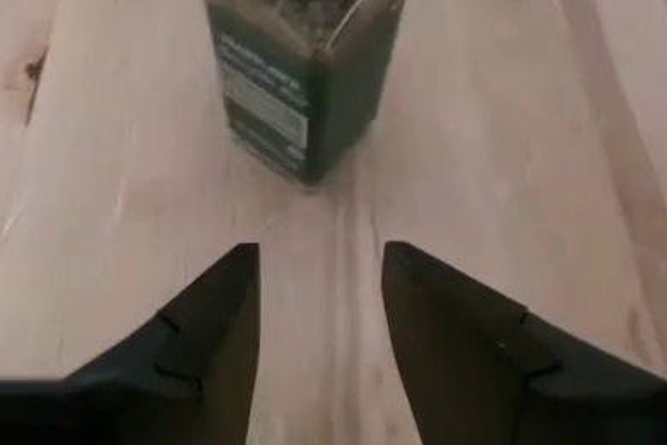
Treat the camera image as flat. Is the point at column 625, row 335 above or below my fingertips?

below

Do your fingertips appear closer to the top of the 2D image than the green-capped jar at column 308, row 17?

no

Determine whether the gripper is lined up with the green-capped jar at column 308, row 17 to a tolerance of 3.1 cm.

no

